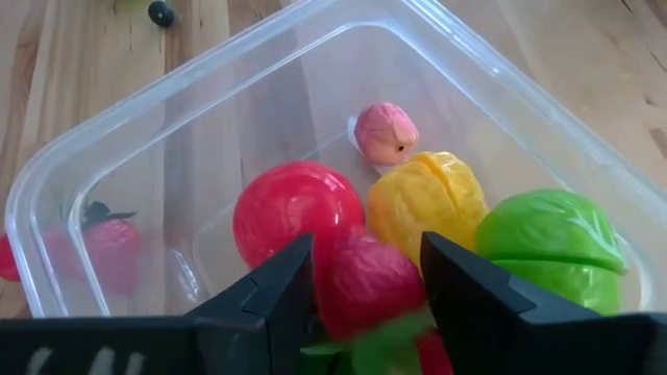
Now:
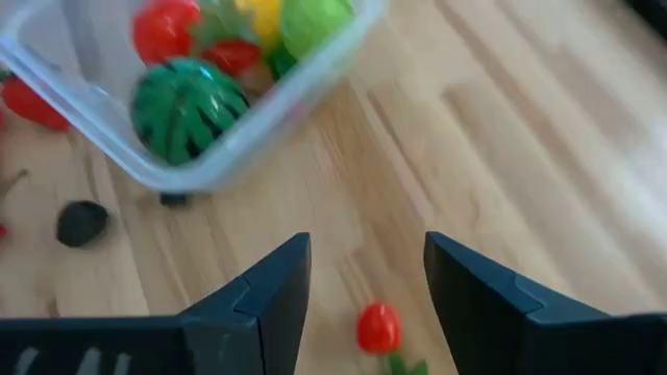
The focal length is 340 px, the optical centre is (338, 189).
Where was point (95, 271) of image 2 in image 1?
out of view
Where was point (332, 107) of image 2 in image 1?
hidden
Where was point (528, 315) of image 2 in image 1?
on the gripper
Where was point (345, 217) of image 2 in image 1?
out of view
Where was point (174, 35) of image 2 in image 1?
[297, 230]
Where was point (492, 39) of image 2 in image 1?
out of view
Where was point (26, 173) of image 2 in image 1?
hidden
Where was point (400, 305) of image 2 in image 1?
out of view
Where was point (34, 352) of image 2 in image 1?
on the gripper
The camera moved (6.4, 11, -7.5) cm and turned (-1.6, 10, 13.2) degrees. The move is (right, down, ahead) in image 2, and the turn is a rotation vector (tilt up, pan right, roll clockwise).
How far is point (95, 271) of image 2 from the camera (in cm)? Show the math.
In image 1: out of view, so can't triangulate
Estimated depth ≈ 19.5 cm
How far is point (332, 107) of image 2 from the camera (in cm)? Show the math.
In image 1: hidden, so can't triangulate
Estimated depth ≈ 23.6 cm
